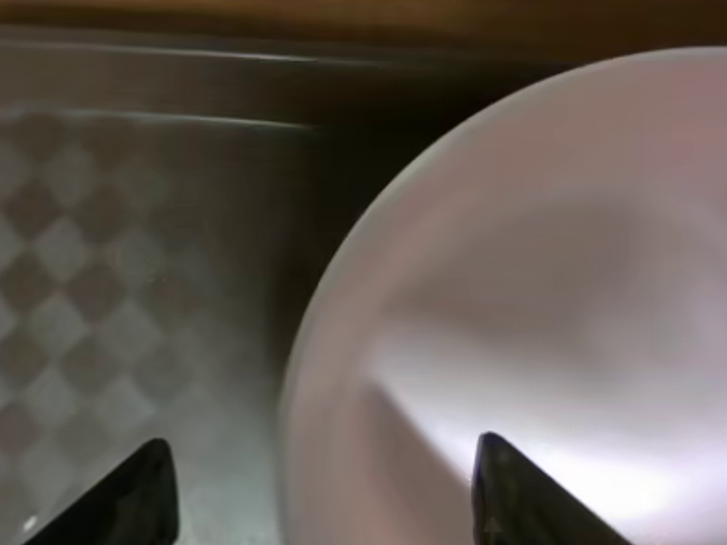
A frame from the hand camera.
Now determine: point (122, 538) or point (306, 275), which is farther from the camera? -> Point (306, 275), by depth.
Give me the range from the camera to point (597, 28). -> I'd estimate 14 cm.
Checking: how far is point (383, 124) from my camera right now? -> I'd say 14 cm.
